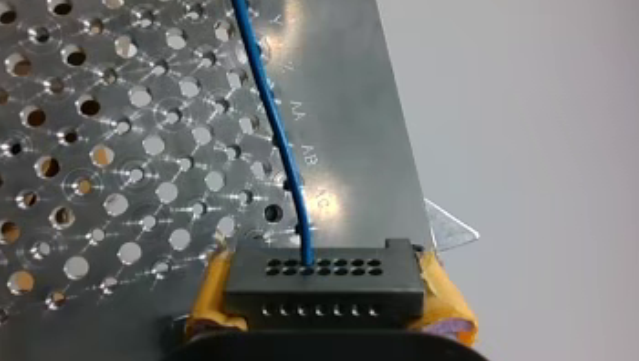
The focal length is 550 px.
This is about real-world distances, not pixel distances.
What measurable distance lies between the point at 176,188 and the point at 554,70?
223mm

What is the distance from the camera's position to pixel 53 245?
0.684 feet

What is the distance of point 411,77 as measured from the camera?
29.0 centimetres

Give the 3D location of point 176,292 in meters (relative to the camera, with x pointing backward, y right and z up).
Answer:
(-0.221, -0.058, -0.046)

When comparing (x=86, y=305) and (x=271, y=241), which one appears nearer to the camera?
(x=86, y=305)

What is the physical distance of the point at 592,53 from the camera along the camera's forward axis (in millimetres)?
325

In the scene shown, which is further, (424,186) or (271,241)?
(424,186)

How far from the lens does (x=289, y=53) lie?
24.1 centimetres

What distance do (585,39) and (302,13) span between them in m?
0.18

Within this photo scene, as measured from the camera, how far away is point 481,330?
303 millimetres

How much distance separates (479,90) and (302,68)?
4.41 inches

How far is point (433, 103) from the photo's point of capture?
295mm

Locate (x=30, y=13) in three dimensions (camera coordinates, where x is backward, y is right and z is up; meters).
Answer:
(-0.210, -0.110, 0.063)

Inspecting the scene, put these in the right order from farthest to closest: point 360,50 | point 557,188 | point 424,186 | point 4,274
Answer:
point 557,188 > point 424,186 > point 360,50 > point 4,274

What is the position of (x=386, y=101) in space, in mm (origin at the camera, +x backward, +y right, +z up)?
(-254, 31, 36)

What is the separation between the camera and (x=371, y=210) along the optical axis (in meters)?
0.25

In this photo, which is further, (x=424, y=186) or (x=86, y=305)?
(x=424, y=186)

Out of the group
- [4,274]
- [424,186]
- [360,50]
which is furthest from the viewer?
[424,186]

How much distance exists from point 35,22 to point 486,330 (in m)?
0.26

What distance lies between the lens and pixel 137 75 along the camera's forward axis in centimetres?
22.1

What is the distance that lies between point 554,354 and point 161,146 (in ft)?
0.82

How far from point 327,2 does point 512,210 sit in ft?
0.51

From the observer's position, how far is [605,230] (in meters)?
0.33
